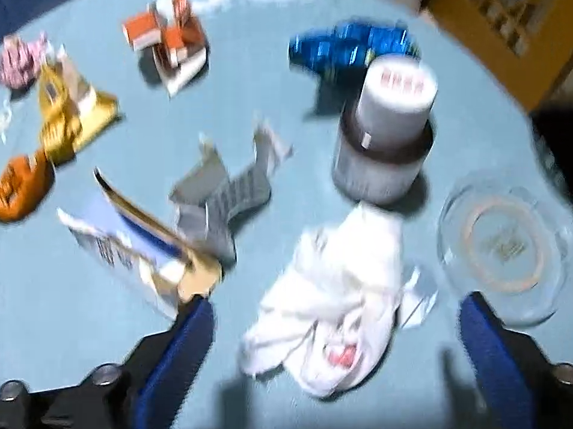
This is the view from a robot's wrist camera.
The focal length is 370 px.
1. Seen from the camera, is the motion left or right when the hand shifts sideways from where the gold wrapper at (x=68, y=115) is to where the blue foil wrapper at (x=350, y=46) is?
right
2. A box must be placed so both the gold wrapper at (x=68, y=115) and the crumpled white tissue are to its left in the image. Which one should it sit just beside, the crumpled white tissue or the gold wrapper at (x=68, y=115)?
the crumpled white tissue
